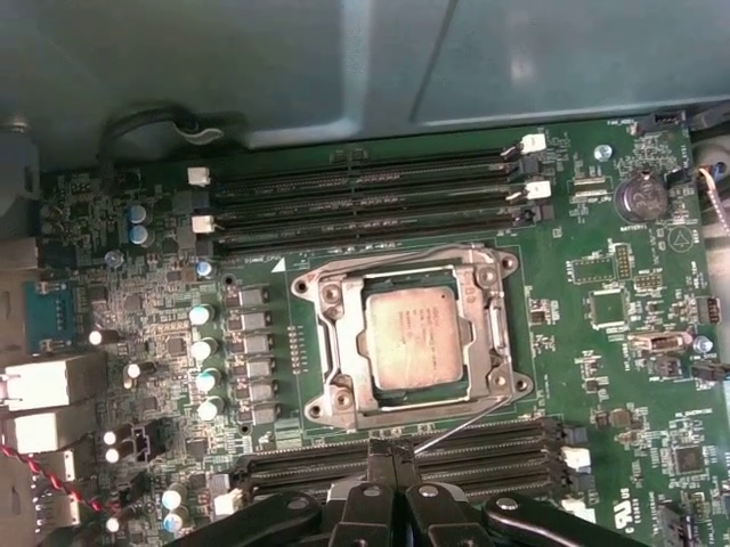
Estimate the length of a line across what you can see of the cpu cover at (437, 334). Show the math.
Physical size ≈ 8.3 cm
Endpoints: (319, 348), (506, 326)
Size in the image = sqrt((506 - 319)^2 + (348 - 326)^2) = 188 px
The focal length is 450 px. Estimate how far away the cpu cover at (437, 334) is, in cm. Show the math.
Distance from the camera = focal length * physical size / size in the image = 450 * 8.3 / 188 = 19.9 cm
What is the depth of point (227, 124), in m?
0.183
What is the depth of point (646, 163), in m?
0.211
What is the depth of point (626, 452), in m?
0.205
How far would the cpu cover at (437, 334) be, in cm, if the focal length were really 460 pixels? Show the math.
Distance from the camera = focal length * physical size / size in the image = 460 * 8.3 / 188 = 20.3 cm
